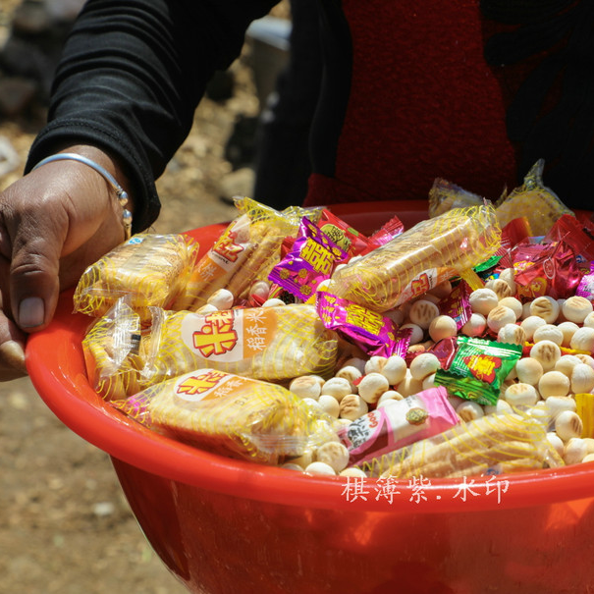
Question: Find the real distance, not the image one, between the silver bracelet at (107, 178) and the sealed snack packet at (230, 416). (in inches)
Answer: roughly 8.5 inches

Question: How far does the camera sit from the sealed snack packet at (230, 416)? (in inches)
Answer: The sealed snack packet at (230, 416) sits about 22.1 inches away.

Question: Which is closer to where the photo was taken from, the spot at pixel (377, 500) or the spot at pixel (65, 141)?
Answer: It looks like the spot at pixel (377, 500) is nearer.

